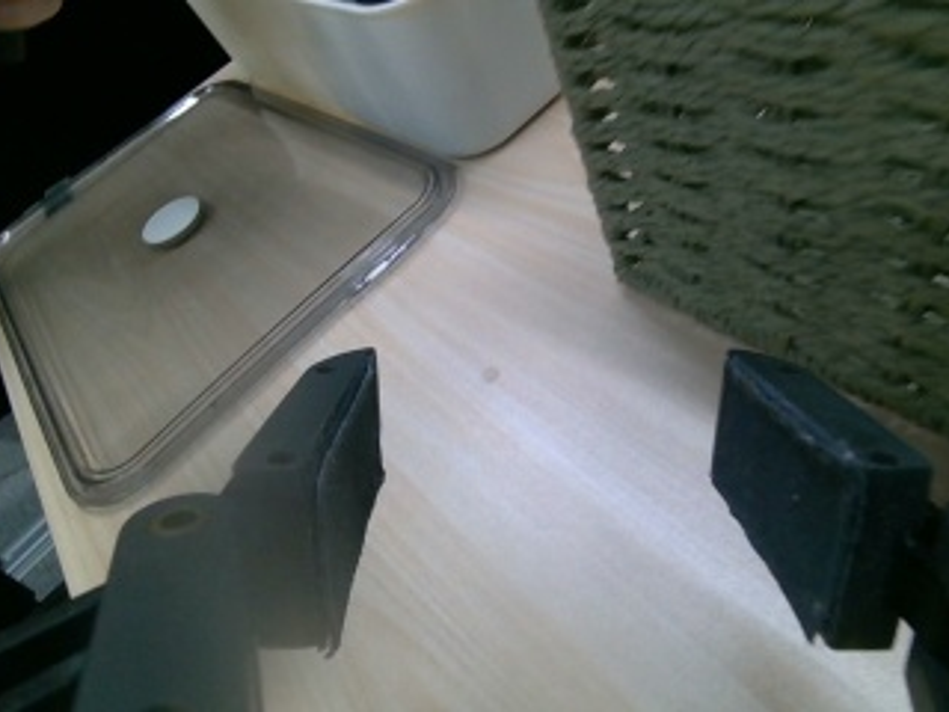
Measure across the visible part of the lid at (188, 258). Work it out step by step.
Actual span ≈ 21.4 cm
Endpoints: (18, 407), (345, 122)
Apparent span = √((345 - 18)² + (407 - 122)²) = 434 px
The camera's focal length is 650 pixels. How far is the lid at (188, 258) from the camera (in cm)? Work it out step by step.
Depth = focal length · actual span / apparent span = 650 · 21.4 / 434 = 32.1 cm
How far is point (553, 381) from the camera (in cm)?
19.9
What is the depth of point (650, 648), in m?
0.145
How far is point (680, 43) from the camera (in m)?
0.125
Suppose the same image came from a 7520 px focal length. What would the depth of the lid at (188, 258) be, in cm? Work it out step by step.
Depth = focal length · actual span / apparent span = 7520 · 21.4 / 434 = 370.8 cm
